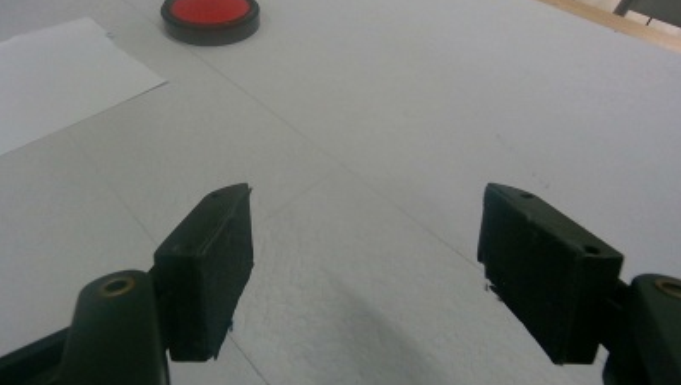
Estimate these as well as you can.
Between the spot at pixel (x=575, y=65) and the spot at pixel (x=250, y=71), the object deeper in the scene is the spot at pixel (x=575, y=65).
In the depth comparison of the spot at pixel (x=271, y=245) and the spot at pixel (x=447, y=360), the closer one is the spot at pixel (x=447, y=360).
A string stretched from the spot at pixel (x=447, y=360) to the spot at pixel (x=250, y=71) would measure 19.8cm.
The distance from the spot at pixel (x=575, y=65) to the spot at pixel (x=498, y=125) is 11.2cm.
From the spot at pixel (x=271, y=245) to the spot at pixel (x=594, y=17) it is 42.1cm.
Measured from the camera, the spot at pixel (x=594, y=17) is 38.4cm away.
